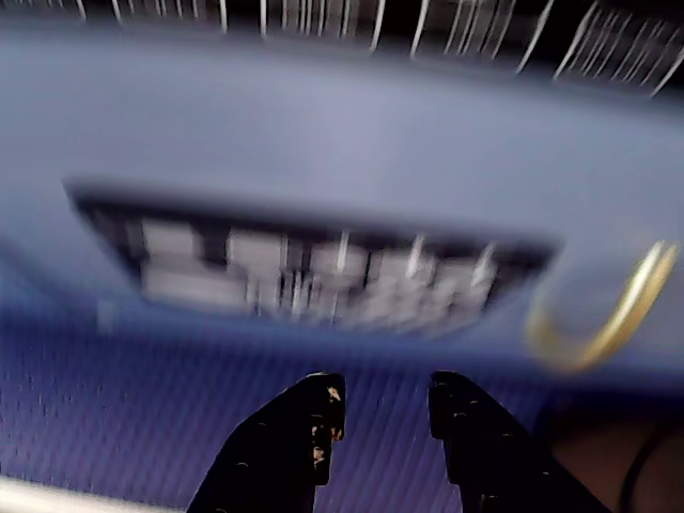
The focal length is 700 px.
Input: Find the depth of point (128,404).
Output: about 35.0 centimetres
